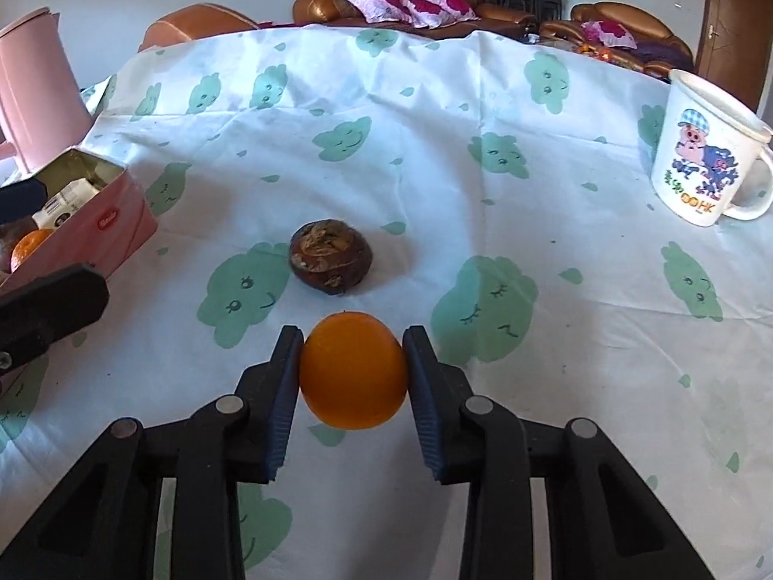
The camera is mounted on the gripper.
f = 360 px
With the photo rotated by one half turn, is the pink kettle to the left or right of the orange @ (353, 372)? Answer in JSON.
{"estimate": "right"}
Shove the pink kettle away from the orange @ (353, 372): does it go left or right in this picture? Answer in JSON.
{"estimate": "left"}
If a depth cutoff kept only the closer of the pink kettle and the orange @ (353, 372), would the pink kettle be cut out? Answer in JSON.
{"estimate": "yes"}
